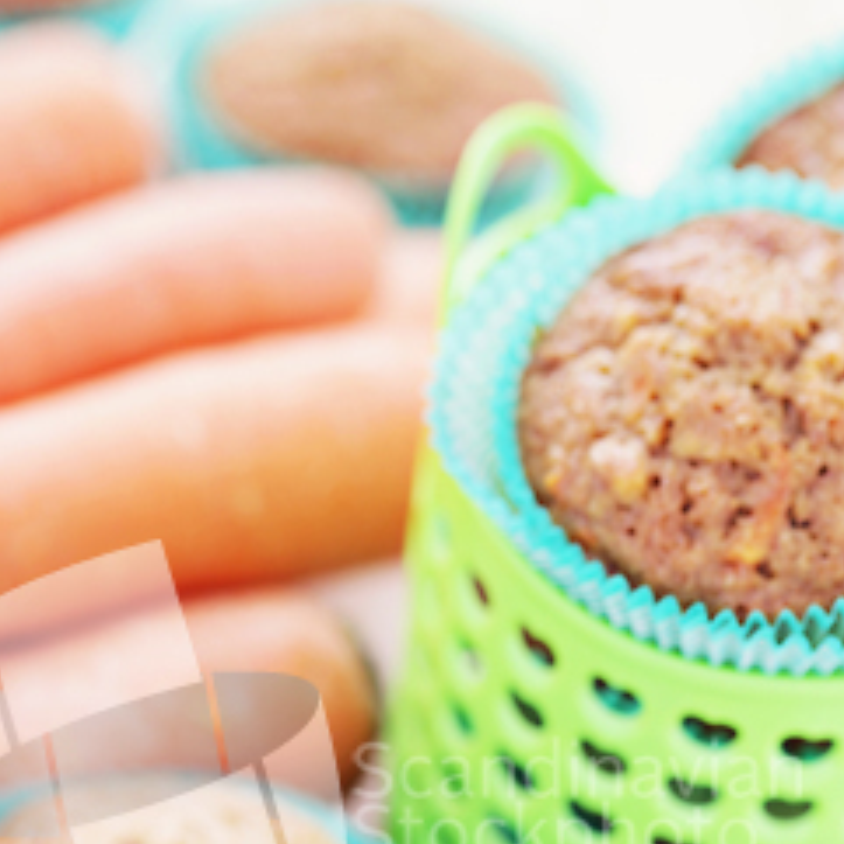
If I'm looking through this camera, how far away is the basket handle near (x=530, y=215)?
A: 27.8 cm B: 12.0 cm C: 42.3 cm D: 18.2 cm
C
